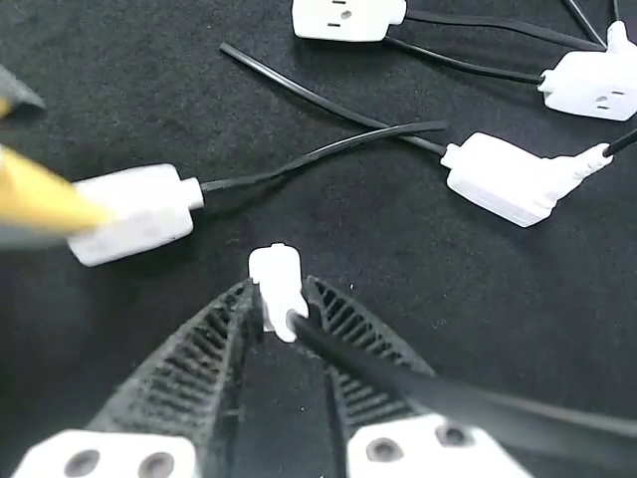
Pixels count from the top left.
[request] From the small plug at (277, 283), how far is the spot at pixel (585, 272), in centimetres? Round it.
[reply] ~18 cm
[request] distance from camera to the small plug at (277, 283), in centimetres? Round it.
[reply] ~14 cm
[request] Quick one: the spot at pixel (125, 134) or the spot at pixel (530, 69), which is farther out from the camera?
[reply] The spot at pixel (530, 69)
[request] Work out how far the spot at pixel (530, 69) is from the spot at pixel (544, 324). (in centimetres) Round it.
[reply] ~14 cm
